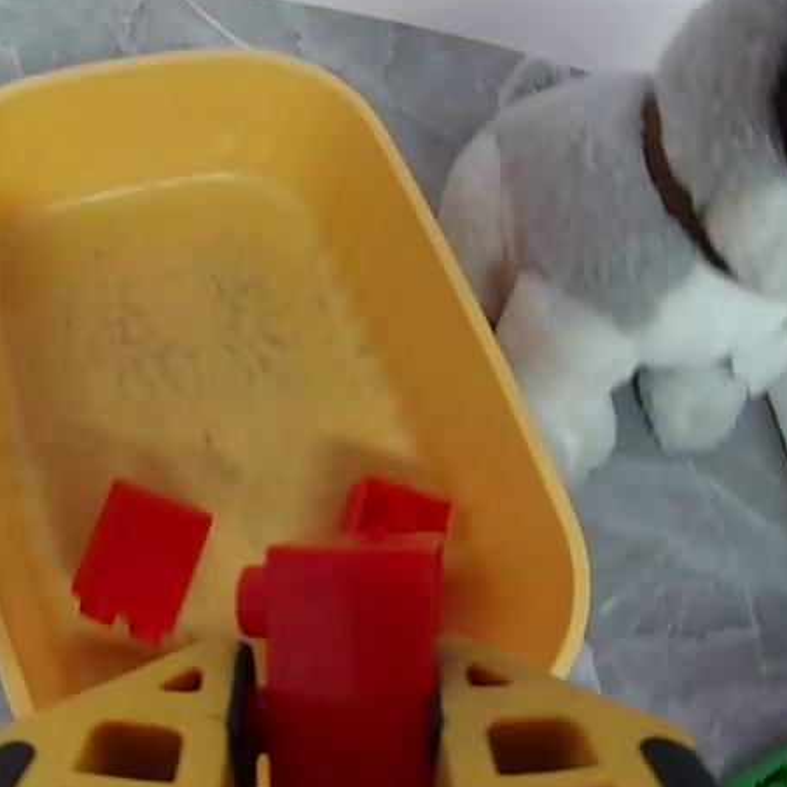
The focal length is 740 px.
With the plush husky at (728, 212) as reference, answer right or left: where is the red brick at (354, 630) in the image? left
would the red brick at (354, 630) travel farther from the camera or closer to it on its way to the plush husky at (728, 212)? farther
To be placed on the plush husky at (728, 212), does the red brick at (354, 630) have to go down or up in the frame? up
